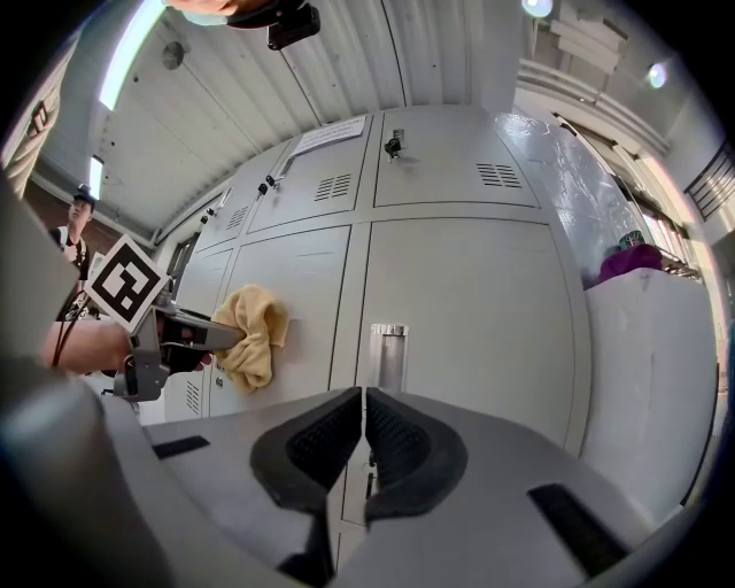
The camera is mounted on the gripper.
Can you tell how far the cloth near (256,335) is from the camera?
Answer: 20.0cm
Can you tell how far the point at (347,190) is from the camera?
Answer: 27.5cm
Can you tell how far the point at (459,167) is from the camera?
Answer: 23.1cm
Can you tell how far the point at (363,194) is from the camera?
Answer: 26.1cm
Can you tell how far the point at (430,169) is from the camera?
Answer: 24.4cm
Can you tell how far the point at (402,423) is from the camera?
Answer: 6.8cm
